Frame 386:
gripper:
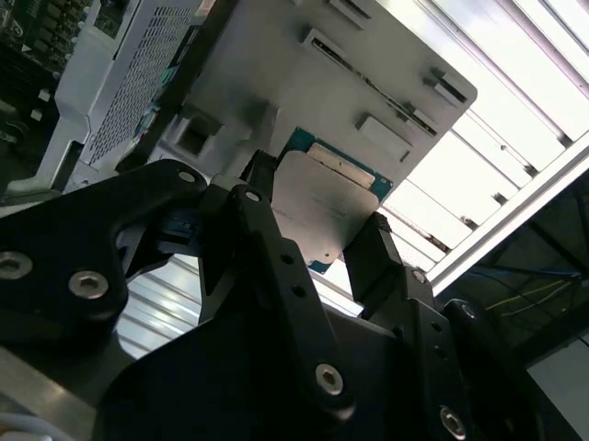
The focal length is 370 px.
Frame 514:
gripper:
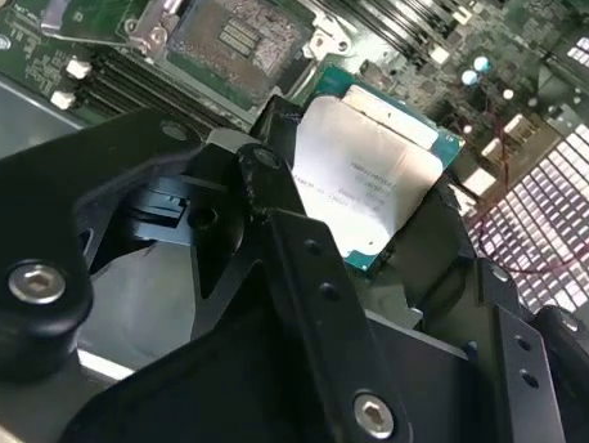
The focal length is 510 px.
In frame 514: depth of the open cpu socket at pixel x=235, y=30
around 26 centimeters

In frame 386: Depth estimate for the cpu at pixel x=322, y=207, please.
around 15 centimeters

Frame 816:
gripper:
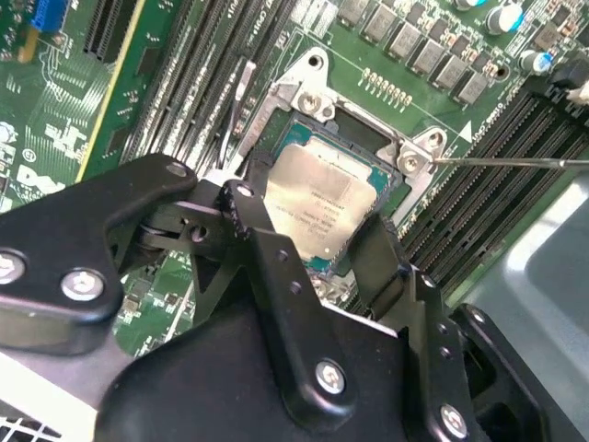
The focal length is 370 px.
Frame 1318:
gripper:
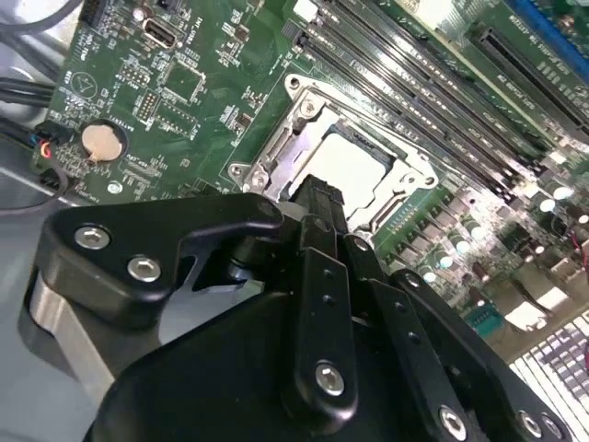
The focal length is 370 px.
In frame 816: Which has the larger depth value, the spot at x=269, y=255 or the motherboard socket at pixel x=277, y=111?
the motherboard socket at pixel x=277, y=111

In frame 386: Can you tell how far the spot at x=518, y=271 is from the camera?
around 123 centimeters

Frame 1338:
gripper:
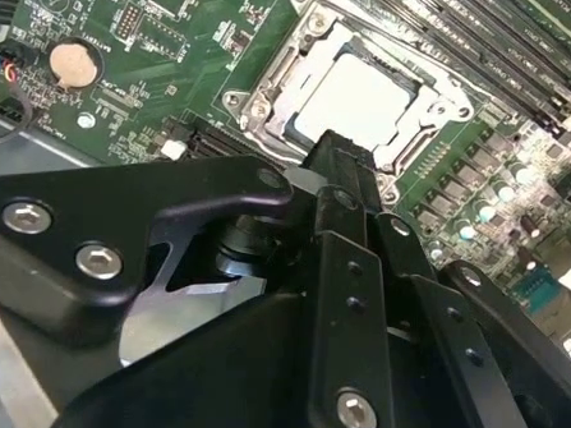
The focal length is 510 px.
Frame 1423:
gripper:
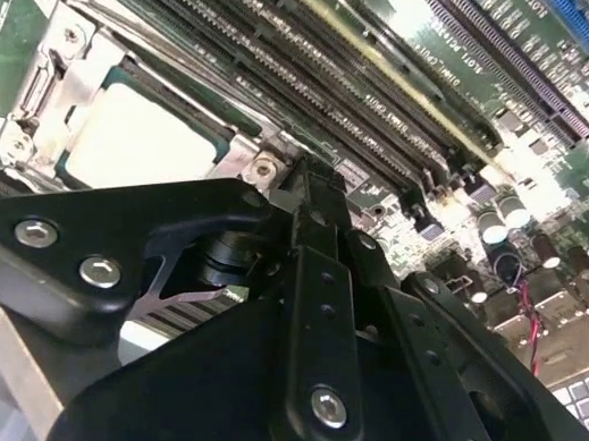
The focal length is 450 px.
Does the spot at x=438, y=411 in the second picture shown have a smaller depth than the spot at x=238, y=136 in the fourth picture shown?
yep

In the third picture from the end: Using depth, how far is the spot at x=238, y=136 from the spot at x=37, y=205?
around 11 centimeters

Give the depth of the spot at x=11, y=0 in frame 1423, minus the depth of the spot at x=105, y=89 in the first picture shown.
-5 centimeters

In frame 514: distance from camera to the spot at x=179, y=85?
around 28 centimeters

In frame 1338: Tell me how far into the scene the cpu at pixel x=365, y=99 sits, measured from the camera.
around 23 centimeters

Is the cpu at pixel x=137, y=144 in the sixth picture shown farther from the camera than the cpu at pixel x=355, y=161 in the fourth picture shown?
nope

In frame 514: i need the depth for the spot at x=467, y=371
around 9 centimeters

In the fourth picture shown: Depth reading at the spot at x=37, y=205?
around 18 centimeters

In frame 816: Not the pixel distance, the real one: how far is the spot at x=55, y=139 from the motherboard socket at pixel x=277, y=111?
around 9 centimeters

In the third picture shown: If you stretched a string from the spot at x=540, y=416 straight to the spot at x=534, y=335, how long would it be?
around 7 centimeters

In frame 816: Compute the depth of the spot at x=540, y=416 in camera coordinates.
around 9 centimeters

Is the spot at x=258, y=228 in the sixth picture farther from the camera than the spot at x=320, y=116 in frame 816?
nope

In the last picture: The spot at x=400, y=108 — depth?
around 14 centimeters

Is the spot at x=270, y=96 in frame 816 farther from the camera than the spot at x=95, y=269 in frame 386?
yep

